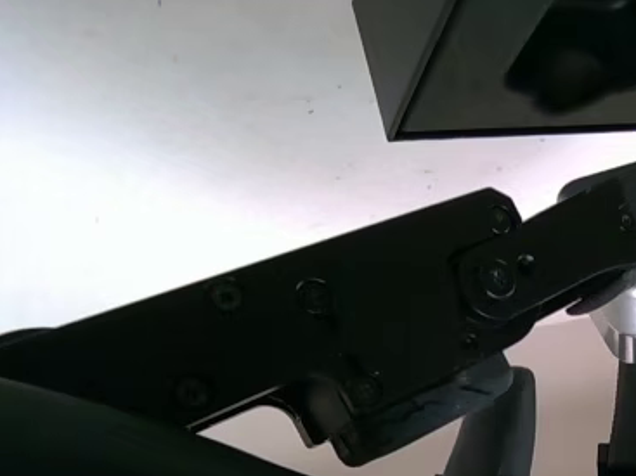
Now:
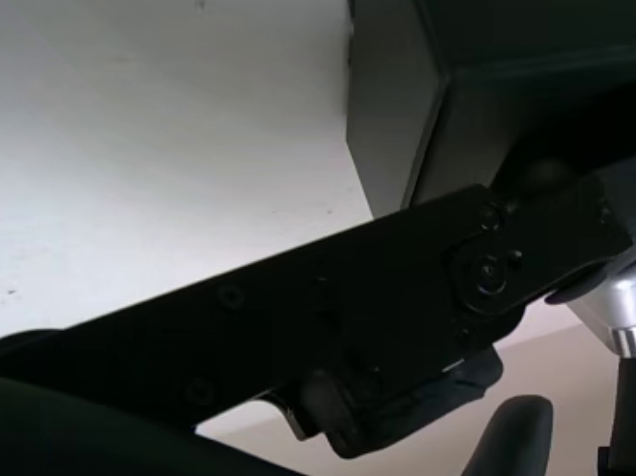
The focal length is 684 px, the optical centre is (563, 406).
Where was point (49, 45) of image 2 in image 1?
out of view
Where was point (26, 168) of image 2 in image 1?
out of view
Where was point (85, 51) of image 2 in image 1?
out of view
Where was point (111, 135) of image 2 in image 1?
out of view
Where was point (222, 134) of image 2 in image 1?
out of view
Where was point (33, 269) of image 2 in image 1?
out of view
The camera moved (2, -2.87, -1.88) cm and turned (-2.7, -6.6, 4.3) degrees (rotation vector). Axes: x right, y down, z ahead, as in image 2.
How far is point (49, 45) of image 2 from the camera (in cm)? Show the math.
In image 1: out of view, so can't triangulate
Depth by eye ≈ 12.1 cm
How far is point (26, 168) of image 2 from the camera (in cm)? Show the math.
In image 1: out of view, so can't triangulate
Depth by eye ≈ 15.1 cm
